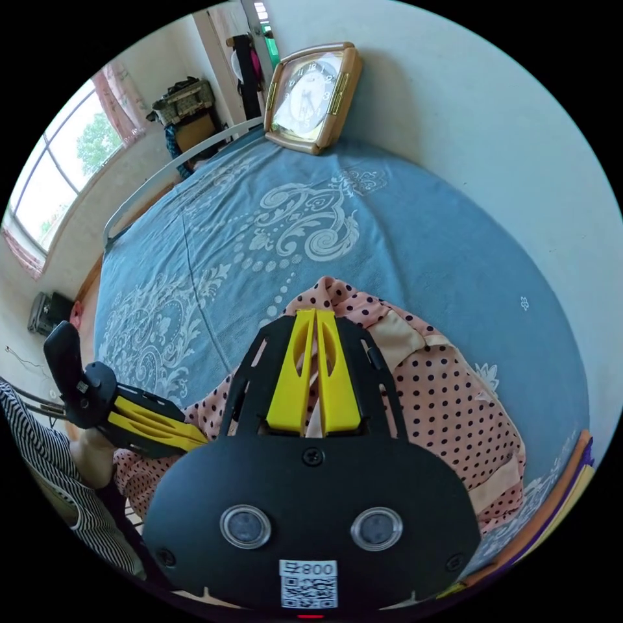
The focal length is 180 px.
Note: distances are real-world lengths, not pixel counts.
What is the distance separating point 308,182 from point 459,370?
1.808 feet

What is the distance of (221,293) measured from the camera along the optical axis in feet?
1.109

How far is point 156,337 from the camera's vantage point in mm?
329

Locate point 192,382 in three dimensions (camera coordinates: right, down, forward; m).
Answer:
(-0.226, 0.122, 0.281)

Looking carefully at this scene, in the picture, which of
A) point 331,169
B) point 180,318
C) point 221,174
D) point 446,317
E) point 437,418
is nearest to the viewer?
point 437,418

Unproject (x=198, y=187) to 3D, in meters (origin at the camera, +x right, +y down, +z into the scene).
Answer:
(-0.473, -0.528, 0.548)

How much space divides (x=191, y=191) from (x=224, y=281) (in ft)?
1.937

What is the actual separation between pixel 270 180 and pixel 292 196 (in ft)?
0.475

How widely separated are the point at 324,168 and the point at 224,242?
14.41 inches

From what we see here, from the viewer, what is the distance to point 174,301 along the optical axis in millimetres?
355

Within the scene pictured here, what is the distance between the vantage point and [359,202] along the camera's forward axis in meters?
0.359

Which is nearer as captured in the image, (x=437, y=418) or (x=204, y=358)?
(x=437, y=418)

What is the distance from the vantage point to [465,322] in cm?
24.2

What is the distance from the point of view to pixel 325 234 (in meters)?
0.346

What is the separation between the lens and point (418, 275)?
28.2 centimetres

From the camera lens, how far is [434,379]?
8.70 inches

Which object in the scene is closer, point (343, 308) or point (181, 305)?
point (343, 308)

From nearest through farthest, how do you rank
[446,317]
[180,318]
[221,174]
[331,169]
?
[446,317], [180,318], [331,169], [221,174]

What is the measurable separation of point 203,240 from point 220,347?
0.308 metres

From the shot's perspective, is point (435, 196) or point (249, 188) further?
point (249, 188)

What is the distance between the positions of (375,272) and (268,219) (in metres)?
0.282

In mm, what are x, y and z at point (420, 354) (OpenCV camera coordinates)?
(155, 54, 237)

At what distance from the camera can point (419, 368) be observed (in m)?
0.231
